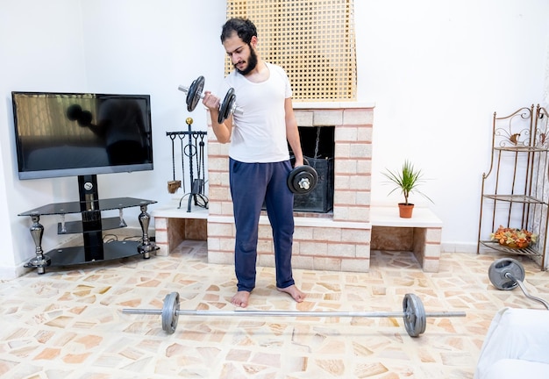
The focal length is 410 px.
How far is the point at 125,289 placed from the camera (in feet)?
8.66

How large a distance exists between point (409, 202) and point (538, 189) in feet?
2.97

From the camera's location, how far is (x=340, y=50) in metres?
2.87

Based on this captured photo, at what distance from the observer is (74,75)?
3.39 meters

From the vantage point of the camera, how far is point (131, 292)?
102 inches

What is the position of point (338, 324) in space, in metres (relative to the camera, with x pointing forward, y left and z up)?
(2.20, -0.34, -0.72)

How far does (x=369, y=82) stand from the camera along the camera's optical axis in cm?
319

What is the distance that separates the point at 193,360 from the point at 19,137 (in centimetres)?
192

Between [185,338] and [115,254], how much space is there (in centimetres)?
127

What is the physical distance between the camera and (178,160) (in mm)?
3580

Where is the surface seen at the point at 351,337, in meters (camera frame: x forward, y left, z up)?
(2.08, -0.39, -0.74)

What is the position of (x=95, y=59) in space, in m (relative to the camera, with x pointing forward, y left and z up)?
(3.52, 1.52, 1.11)

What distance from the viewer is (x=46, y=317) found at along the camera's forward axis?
2287 millimetres

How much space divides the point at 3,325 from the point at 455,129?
3205 mm

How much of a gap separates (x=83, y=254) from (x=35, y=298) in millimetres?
579

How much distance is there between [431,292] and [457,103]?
4.78 feet

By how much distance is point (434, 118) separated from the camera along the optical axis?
317cm

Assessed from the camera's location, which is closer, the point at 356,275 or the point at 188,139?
the point at 356,275

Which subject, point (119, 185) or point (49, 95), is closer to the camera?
point (49, 95)

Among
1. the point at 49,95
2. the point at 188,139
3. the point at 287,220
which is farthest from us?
the point at 188,139

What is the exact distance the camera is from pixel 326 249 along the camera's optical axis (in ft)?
9.70

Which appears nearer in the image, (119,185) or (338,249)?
(338,249)

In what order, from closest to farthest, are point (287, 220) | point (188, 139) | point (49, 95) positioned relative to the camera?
point (287, 220) → point (49, 95) → point (188, 139)
